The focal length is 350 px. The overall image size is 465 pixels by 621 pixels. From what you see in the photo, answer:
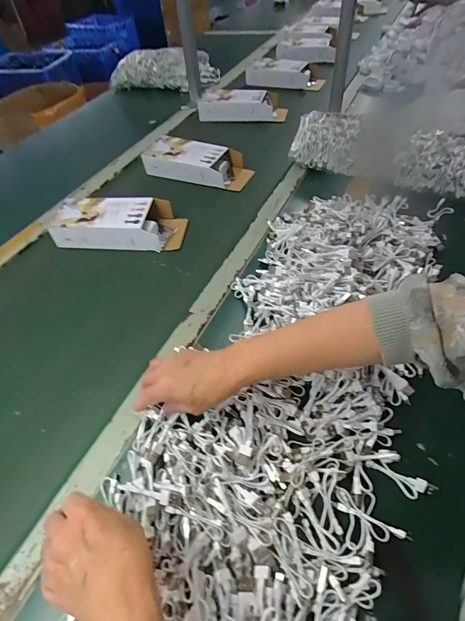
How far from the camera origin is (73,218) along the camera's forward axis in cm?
67.4

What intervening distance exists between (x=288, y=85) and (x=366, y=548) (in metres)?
1.246

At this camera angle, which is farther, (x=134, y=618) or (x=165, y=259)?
(x=165, y=259)

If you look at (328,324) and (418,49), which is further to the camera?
(418,49)

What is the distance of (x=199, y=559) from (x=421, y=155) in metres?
0.751

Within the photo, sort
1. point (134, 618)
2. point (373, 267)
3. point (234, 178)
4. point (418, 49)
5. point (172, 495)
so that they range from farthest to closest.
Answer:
point (418, 49), point (234, 178), point (373, 267), point (172, 495), point (134, 618)

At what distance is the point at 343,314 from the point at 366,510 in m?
0.219

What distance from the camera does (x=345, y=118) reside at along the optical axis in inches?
28.69

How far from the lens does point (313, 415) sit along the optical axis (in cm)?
42.8

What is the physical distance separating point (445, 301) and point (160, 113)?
4.436 feet

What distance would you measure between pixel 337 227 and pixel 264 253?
0.438 ft

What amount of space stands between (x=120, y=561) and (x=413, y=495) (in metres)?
0.312

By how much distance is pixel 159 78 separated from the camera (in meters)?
1.167

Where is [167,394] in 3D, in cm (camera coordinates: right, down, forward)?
(-7.1, 9.1, 37.7)

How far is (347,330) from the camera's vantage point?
346mm

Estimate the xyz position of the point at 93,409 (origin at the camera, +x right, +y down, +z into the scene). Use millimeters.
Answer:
(-268, 190, 668)

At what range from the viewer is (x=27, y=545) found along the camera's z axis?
380 mm

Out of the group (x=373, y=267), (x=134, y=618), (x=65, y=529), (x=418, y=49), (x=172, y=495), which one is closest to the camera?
(x=134, y=618)

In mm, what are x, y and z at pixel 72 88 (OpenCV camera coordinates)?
(-1014, -1400, 2202)

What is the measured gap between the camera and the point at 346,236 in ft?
1.848

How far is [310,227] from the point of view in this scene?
1.937 ft

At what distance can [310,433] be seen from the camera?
41.7 centimetres

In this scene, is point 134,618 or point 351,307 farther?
point 351,307
